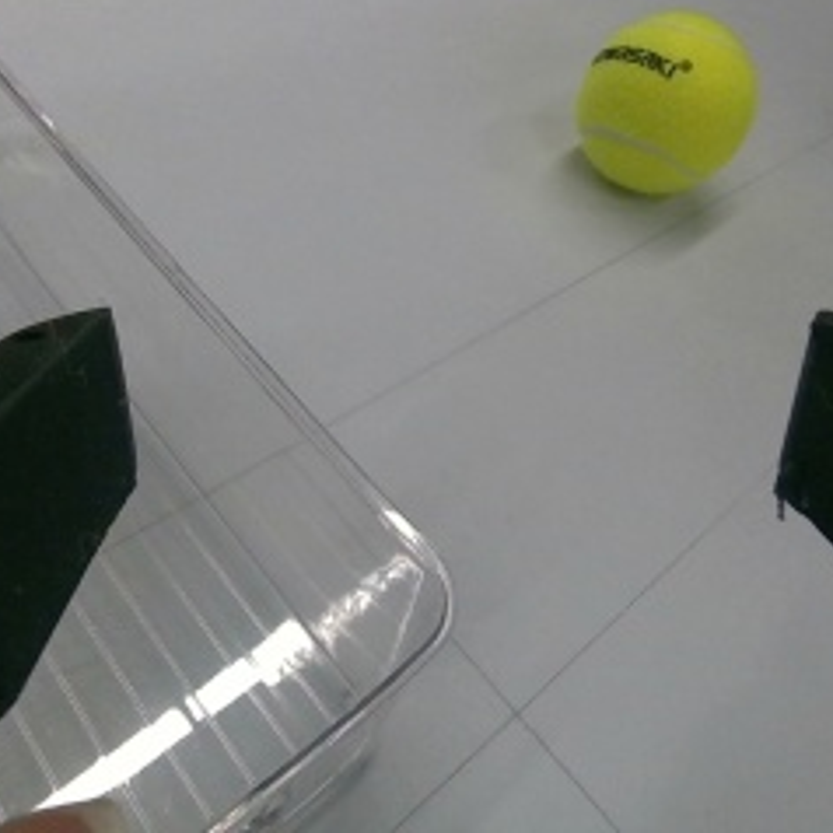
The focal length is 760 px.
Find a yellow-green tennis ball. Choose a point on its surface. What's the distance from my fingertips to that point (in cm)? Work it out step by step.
Where the fingertips would meet: at (443, 380), depth: about 10.8 cm
Yellow-green tennis ball: at (670, 96), depth: about 27.0 cm
Forward = object depth - fingertip depth = 27.0 - 10.8 = 16.2 cm
Right of the fingertips: about 8.8 cm
Down from the fingertips: about -10.9 cm
Distance = sqrt(forward^2 + right^2 + down^2) = sqrt(16.2^2 + 8.8^2 + (-10.9)^2) = 21.4 cm
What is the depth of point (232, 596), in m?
0.183
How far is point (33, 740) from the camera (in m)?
0.156
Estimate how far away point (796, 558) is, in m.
0.220
